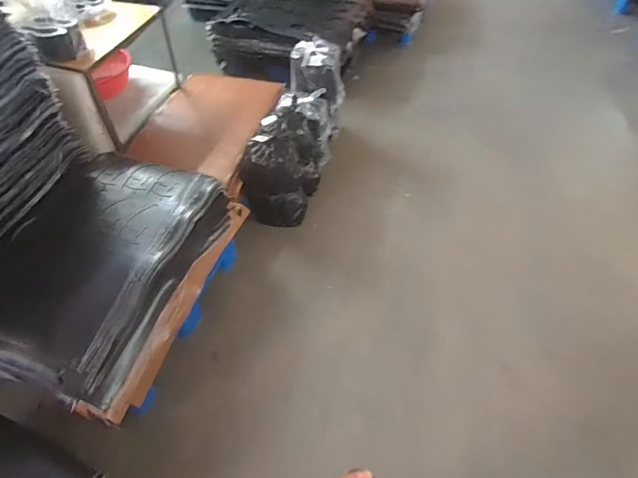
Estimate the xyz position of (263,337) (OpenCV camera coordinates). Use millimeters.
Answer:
(-234, 414, 1738)

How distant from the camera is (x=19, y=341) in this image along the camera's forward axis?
1.288m

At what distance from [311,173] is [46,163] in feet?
3.929

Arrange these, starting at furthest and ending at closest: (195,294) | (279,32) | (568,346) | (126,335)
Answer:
(279,32) > (568,346) > (195,294) > (126,335)

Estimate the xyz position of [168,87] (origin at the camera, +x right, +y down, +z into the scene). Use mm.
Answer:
(-857, -862, 2312)

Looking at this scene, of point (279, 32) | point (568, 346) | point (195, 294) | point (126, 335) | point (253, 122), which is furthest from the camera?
point (279, 32)

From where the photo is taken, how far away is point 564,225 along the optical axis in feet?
7.899

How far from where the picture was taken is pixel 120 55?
2310mm

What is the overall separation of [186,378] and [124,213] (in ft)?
2.224

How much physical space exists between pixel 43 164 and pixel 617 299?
2.593 meters

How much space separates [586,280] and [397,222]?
3.097 ft

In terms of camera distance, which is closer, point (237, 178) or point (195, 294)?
point (195, 294)

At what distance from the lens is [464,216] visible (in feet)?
8.283

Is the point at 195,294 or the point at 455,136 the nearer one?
the point at 195,294

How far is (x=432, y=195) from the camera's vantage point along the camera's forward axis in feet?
7.869

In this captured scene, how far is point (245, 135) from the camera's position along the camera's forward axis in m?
2.263

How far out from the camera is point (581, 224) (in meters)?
2.380

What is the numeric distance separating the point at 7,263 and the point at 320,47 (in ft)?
5.677

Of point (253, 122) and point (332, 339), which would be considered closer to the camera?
point (332, 339)

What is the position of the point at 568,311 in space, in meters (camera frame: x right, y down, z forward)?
(1.146, 0.333, 2.043)

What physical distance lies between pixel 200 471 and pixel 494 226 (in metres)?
1.956

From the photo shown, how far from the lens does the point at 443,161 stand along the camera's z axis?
8.811 feet

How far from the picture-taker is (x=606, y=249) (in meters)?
2.237
